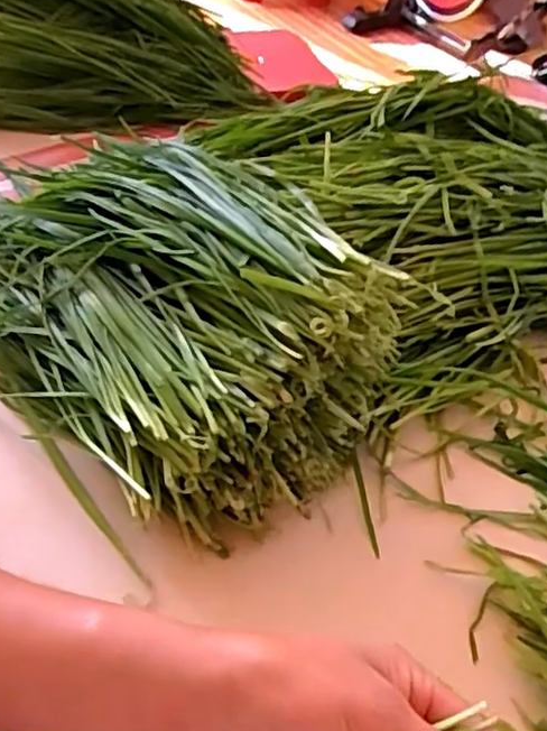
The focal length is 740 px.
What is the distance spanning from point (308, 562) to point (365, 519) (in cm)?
4.1

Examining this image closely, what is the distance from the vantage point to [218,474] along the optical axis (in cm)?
36.6

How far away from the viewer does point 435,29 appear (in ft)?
8.62

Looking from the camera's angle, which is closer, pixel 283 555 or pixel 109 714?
pixel 109 714

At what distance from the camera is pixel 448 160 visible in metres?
0.56

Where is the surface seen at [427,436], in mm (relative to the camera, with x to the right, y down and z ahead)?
(94, 44, 458)

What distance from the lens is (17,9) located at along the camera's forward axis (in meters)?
0.69

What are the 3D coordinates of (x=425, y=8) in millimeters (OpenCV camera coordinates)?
(511, -1203, 2586)

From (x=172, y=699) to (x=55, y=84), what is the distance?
574 mm

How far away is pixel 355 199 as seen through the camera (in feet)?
1.69

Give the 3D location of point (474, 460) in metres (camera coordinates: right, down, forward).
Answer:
(0.122, 0.058, 0.454)

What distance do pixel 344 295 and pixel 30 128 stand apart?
1.396 ft

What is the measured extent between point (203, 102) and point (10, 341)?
0.35 m

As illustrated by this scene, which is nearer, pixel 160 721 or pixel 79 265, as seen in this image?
pixel 160 721

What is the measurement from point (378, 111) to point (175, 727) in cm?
48.7

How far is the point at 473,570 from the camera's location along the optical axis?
39.6 centimetres

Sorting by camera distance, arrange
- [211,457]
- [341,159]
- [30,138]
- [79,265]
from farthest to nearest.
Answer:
[30,138] > [341,159] > [79,265] > [211,457]

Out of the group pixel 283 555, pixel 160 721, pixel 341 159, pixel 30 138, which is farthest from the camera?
pixel 30 138

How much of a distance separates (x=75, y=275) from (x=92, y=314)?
0.120ft

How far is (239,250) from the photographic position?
401 mm

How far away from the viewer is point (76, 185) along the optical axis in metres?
0.48

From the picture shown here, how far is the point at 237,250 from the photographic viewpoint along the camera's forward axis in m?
0.40

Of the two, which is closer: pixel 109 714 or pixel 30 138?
pixel 109 714
